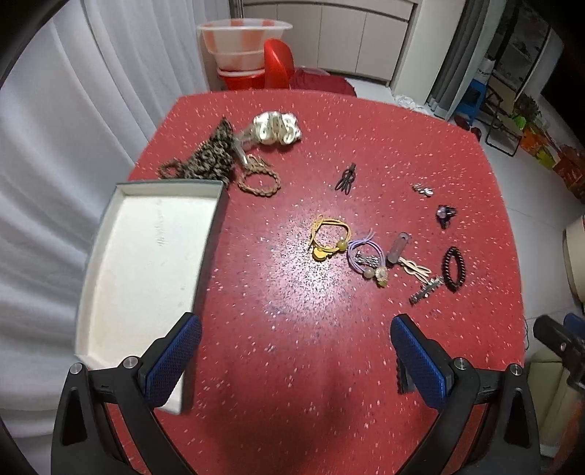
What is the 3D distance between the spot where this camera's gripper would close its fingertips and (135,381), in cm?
9.5

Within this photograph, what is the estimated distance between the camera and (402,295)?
0.26 m

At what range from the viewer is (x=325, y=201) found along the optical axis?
30.3cm

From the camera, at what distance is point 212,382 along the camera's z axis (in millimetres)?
220

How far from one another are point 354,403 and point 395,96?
185.5 centimetres

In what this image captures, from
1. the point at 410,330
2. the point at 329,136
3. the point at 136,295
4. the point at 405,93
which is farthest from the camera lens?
the point at 405,93

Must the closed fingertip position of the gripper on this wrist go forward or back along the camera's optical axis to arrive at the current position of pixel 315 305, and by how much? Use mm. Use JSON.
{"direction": "forward", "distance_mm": 125}

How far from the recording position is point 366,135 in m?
0.36

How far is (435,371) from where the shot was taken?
64mm

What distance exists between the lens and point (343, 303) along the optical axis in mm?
256

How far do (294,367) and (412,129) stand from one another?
1.558 feet

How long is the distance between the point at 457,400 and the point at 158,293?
309 mm

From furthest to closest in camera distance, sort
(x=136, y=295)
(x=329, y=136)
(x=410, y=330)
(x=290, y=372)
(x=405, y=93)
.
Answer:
(x=405, y=93)
(x=329, y=136)
(x=136, y=295)
(x=290, y=372)
(x=410, y=330)

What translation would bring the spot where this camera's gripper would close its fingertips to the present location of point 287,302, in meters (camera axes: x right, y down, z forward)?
(-0.008, 0.027, 0.126)

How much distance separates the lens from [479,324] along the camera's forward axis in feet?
0.79

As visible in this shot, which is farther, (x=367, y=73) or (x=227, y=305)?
(x=367, y=73)

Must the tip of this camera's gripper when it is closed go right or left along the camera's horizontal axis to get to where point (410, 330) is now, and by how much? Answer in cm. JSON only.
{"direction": "right", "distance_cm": 5.5}

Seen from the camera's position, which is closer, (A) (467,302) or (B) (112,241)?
(A) (467,302)

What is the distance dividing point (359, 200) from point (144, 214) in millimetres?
324

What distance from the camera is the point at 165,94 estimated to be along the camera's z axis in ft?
1.81

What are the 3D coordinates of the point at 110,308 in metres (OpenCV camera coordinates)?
(-0.269, 0.087, 0.240)

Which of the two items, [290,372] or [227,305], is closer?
[290,372]

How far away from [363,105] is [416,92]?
141.8 centimetres

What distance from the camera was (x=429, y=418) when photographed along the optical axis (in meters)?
0.20

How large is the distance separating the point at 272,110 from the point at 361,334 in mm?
414

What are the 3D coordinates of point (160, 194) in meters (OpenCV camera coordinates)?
(-0.210, -0.086, 0.301)

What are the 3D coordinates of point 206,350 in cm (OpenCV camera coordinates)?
(-10.5, 11.9, 23.4)
